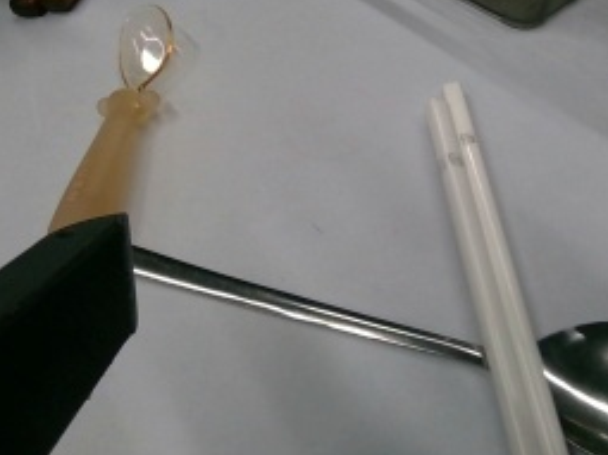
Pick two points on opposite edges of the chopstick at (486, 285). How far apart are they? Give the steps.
Physical size ≈ 1.3 cm
Opposite edges: (470, 290), (516, 278)
Size in the image = √((516 - 470)² + (290 - 278)²) = 48 px
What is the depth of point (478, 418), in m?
0.131
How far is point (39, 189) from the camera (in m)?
0.201
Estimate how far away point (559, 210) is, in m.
0.165
